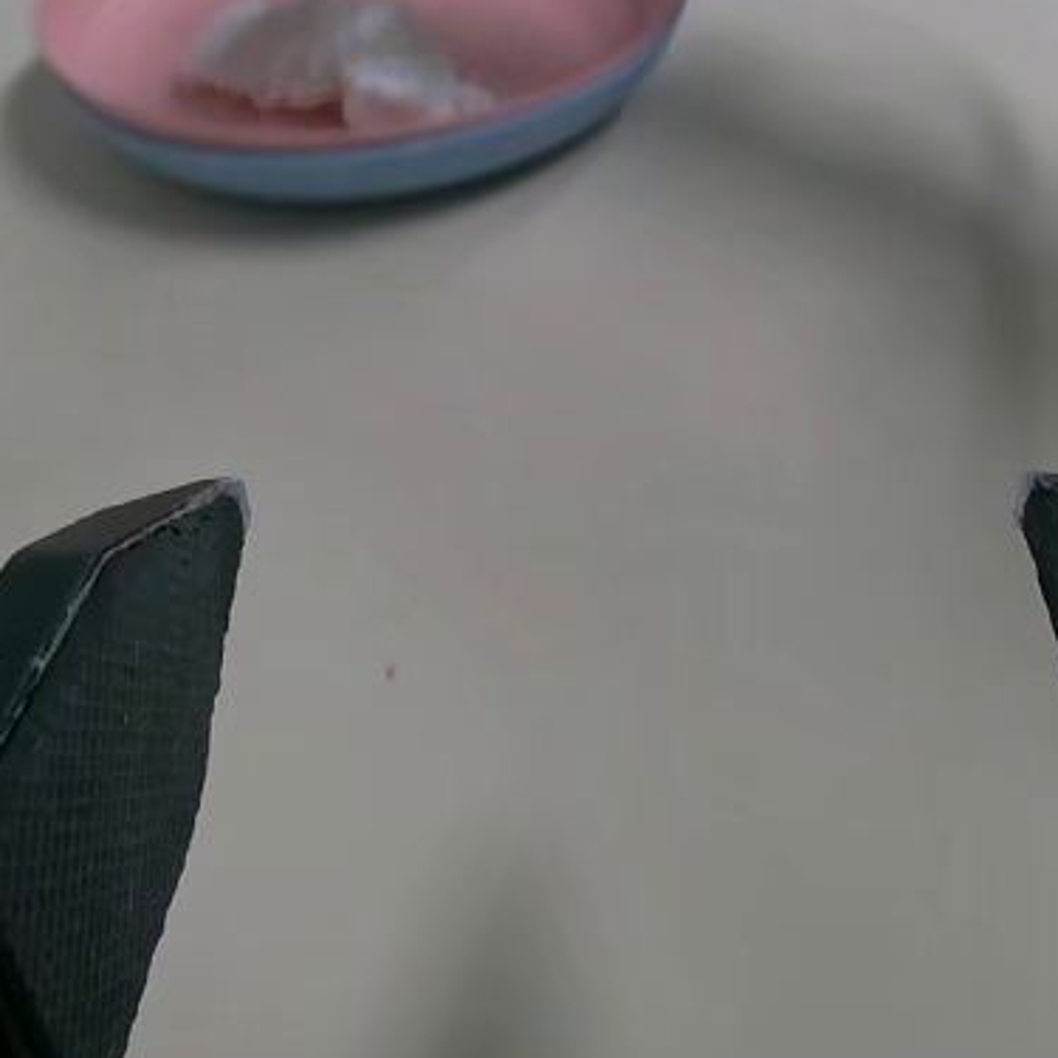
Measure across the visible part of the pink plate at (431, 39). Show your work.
Physical size ≈ 18.1 cm
Endpoints: (37, 28), (666, 47)
Apparent size = √((666 − 37)² + (47 − 28)²) = 629 px
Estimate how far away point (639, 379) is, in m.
0.243
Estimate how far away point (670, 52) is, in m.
0.349
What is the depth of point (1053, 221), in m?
0.278
